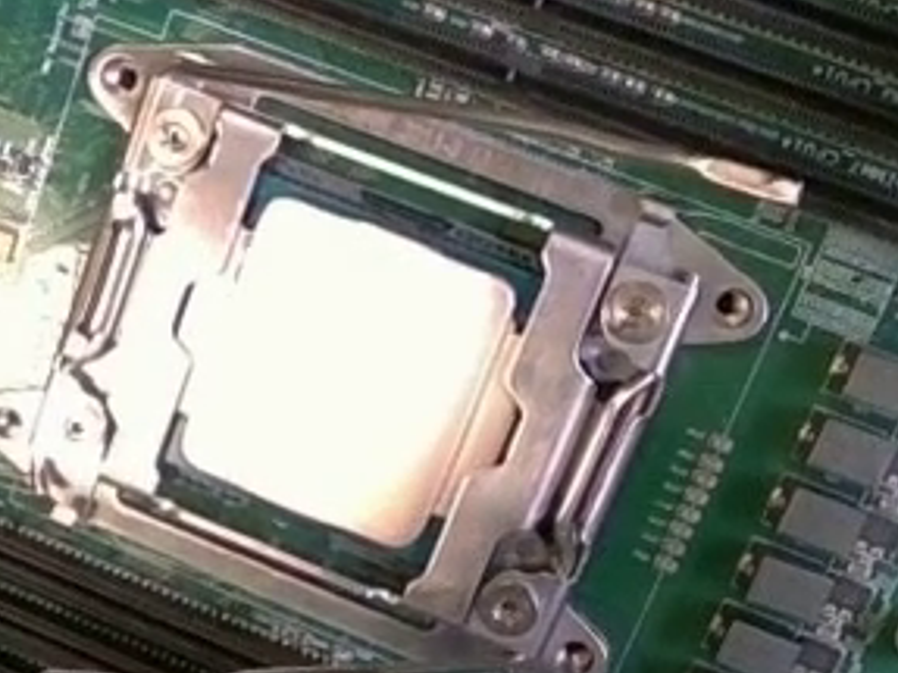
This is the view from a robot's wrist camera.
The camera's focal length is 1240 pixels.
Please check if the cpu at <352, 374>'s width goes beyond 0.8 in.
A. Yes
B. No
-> A
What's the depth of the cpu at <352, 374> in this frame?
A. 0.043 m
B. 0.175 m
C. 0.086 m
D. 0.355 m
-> B
